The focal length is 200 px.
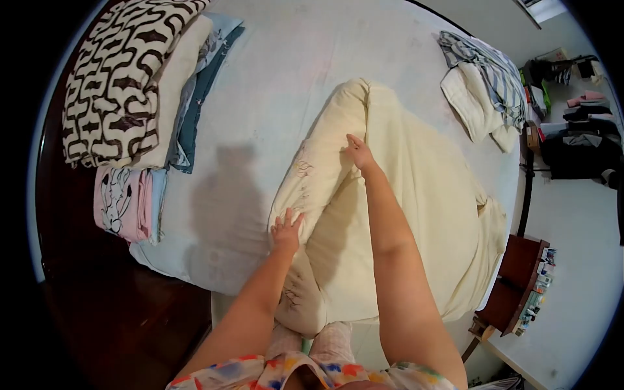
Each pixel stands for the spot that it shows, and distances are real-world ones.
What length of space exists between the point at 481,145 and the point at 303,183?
908mm

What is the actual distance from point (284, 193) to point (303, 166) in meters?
0.12

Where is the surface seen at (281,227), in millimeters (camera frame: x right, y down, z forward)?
(-162, 86, 641)

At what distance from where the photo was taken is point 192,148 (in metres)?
0.64

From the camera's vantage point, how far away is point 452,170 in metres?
0.73

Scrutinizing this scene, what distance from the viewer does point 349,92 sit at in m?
0.57

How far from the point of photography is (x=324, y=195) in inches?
26.21

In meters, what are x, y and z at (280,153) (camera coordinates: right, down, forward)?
(-0.179, -0.175, 0.697)

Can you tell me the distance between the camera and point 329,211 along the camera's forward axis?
702mm

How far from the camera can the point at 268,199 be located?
2.312 feet

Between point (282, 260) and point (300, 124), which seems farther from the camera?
point (300, 124)

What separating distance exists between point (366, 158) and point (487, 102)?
2.364ft

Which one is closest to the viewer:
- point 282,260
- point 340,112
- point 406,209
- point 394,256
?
point 394,256

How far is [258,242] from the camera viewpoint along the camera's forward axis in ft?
2.35

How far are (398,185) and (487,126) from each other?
0.60m

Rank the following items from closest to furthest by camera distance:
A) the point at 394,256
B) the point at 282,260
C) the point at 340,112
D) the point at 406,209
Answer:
the point at 394,256
the point at 282,260
the point at 340,112
the point at 406,209

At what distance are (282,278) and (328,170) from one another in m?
0.36

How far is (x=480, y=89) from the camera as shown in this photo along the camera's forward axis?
0.61m

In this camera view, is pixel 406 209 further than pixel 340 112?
Yes

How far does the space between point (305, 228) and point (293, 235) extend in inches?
2.68

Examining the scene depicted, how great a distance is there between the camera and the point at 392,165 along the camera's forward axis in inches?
25.82

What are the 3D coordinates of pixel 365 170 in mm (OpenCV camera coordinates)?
(89, -79, 498)
